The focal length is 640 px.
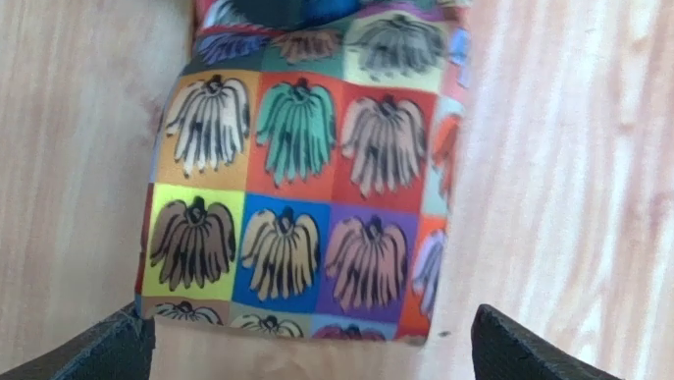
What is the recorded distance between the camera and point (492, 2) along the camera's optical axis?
0.187 m

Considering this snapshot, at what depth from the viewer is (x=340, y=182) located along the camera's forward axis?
0.437 ft

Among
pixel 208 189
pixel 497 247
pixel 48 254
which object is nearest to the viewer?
pixel 208 189

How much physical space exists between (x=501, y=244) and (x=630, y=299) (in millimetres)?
45

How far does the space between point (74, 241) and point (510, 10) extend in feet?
0.448

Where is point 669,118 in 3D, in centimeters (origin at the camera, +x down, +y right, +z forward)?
(-2.1, 9.9, 19.6)

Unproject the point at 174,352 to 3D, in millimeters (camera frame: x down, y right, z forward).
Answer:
(44, -44, 168)

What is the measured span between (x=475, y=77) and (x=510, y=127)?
0.018 meters

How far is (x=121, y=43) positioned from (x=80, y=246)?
5.4 centimetres

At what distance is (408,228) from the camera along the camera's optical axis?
13.5cm

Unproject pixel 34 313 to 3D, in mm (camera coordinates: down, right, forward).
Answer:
(32, -79, 162)

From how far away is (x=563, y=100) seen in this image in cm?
19.0

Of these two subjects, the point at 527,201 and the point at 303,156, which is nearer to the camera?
the point at 303,156

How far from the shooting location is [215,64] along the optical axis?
0.466 feet

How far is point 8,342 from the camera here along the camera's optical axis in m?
0.160

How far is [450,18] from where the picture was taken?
0.495 feet

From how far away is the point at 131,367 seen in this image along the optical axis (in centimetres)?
12.8

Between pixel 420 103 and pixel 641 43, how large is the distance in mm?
96

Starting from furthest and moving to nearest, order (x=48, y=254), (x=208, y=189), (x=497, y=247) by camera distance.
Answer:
(x=497, y=247) → (x=48, y=254) → (x=208, y=189)

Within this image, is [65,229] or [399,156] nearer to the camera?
[399,156]

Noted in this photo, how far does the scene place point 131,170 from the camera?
6.59 inches

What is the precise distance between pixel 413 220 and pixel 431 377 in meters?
0.066
